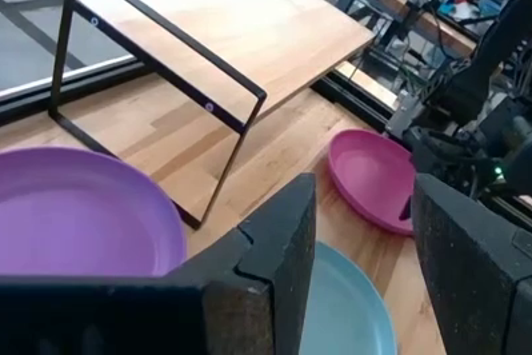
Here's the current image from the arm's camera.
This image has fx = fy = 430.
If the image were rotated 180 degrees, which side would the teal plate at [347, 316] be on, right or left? left
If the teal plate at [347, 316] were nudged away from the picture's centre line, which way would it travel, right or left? right
